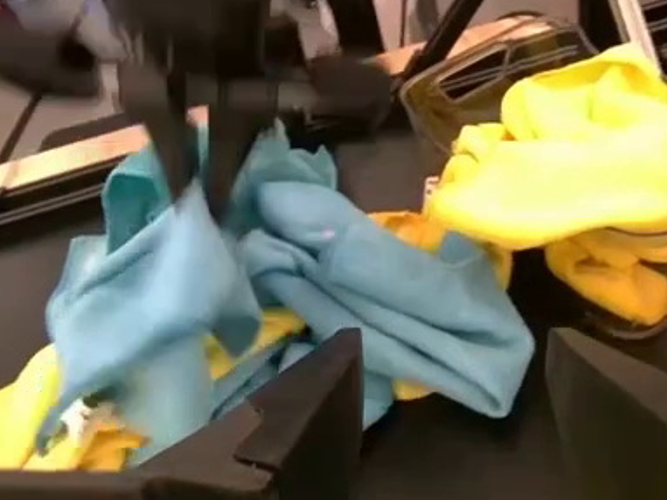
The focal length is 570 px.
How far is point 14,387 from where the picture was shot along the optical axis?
0.37m

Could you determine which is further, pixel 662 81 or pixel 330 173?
pixel 330 173

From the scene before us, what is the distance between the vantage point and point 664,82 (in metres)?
0.39

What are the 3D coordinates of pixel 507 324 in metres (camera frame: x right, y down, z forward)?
(0.104, 0.044, 0.324)

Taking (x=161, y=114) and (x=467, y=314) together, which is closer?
(x=161, y=114)

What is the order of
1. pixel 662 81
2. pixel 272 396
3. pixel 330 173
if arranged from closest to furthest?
pixel 272 396 → pixel 662 81 → pixel 330 173

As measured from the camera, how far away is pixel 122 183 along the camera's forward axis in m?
0.41

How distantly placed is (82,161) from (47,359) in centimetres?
40.6

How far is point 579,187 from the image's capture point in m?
0.28

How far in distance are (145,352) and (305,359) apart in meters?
0.23

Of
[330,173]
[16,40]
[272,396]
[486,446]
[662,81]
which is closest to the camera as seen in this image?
[272,396]

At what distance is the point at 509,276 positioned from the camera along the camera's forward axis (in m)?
0.37

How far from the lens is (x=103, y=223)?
608 mm

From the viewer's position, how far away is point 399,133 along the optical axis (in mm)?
593

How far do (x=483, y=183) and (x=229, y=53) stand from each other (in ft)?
0.49

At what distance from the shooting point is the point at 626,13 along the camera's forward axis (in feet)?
1.74

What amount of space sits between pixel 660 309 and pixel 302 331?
0.757 feet

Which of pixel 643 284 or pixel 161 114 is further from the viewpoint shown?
pixel 643 284

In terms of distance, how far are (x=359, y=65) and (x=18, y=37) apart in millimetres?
156

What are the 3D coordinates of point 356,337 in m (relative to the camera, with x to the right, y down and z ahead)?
(0.004, 0.015, 0.097)

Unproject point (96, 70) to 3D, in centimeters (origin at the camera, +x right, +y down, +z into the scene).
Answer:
(-11.5, -8.8, 29.8)

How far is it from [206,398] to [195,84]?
0.16m

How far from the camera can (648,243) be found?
28.6cm
